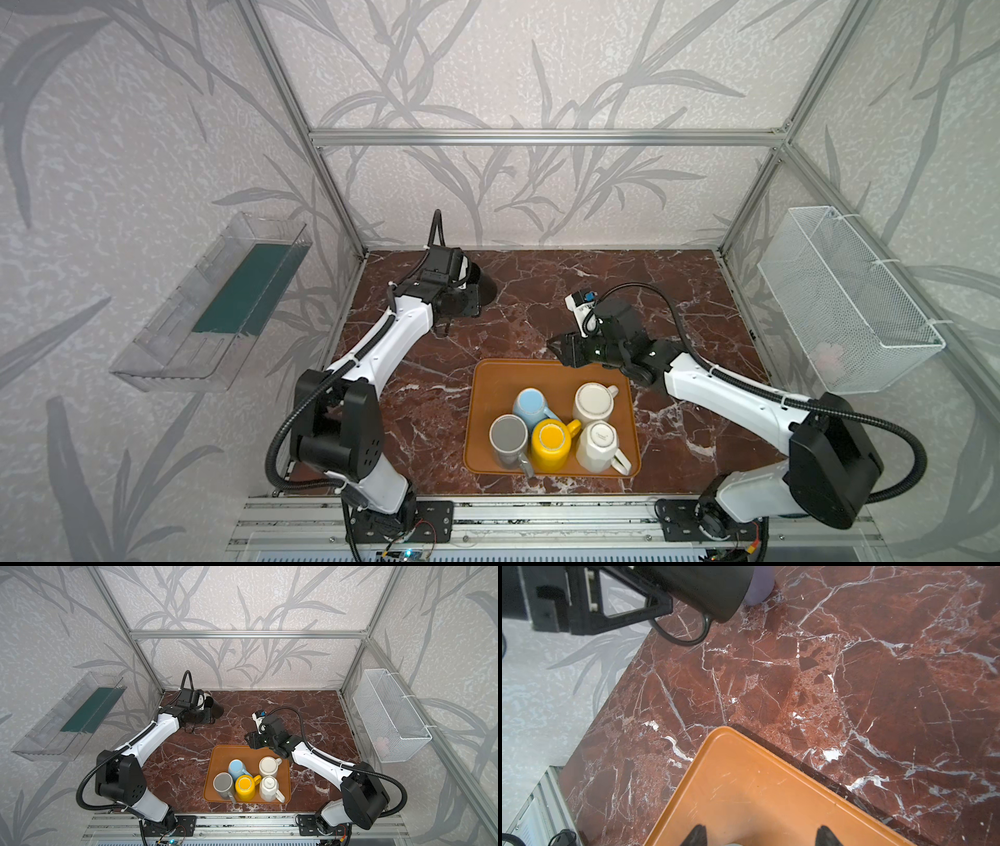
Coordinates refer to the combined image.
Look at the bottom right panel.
How far ahead along the tool axis is the black mug at x=694, y=569 from the TCP in mm?
Roughly 166 millimeters.
To point the jaws dead-on at the black mug at x=694, y=569, how much should they move horizontally and vertically in the gripper frame in mm?
Left 55 millimeters, then up 115 millimeters.
